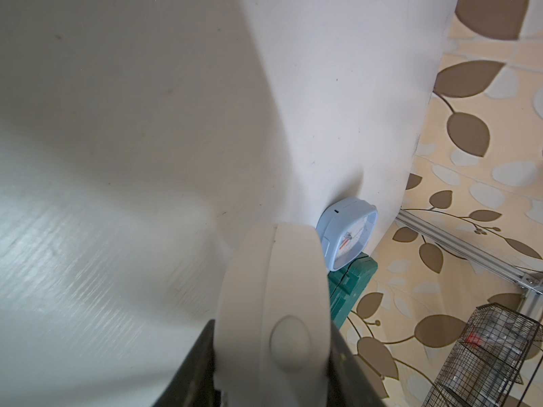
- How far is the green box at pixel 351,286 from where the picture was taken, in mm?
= 450
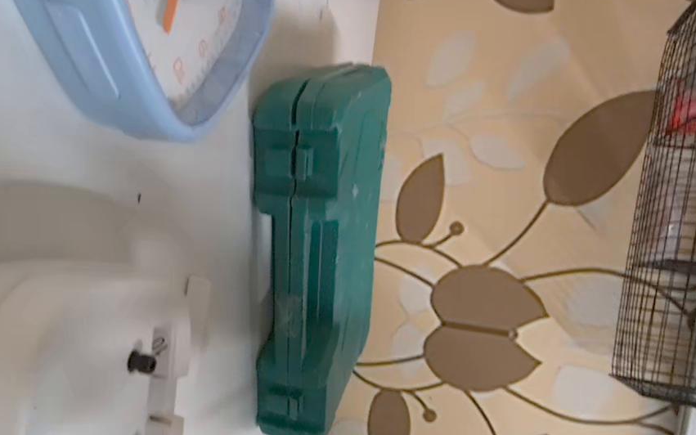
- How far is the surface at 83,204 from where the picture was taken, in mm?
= 185
